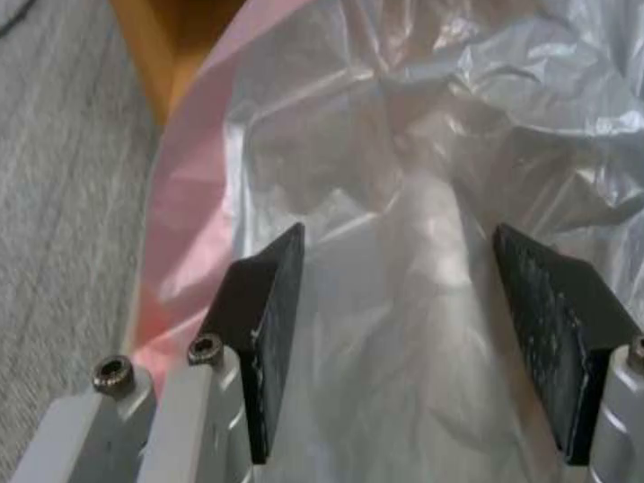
### Need the closer of pixel (105, 58) and pixel (38, 381) to the camera.
1. pixel (38, 381) 2. pixel (105, 58)
1. pixel (38, 381)

### distance camera pixel (102, 103)
1. 33.4 cm 2. 60.2 cm
2. 60.2 cm

### How far does pixel (102, 103) sit from pixel (59, 389)?
1. 15.0 cm 2. 21.4 cm 3. 30.4 cm 4. 43.1 cm
3. 30.4 cm

### Between pixel (55, 211) and pixel (105, 58), what's the distance?
1. 11.2 cm 2. 6.0 cm 3. 21.1 cm
3. 21.1 cm

